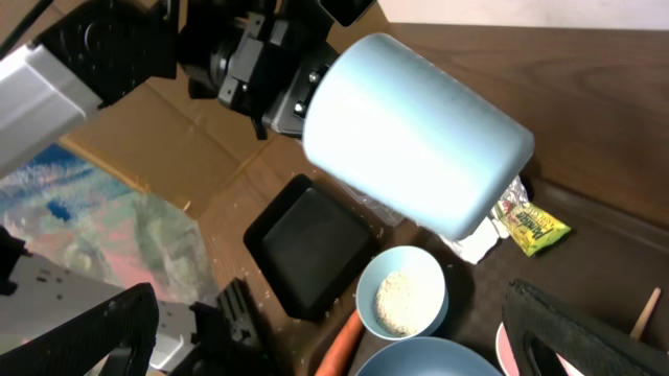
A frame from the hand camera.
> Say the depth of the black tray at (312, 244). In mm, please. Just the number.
627
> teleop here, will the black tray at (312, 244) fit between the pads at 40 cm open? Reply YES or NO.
YES
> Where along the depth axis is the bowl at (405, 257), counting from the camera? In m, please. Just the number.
0.453
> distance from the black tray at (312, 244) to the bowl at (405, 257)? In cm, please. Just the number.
22.0
